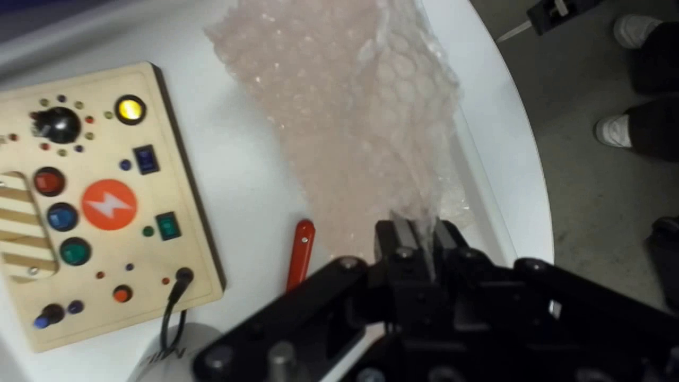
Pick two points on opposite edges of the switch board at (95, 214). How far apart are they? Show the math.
Actual size: about 20.4 cm
Opposite edges: (56, 80), (129, 326)
Size in the image = sqrt((129 - 56)^2 + (326 - 80)^2) = 257 px
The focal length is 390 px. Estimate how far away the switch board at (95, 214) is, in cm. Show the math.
Distance = focal length * actual size / size in the image = 390 * 20.4 / 257 = 31.0 cm
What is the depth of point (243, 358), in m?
0.084
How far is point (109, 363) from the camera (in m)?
0.338
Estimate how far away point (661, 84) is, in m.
1.164
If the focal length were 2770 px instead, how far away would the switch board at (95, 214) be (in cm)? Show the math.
Distance = focal length * actual size / size in the image = 2770 * 20.4 / 257 = 219.9 cm
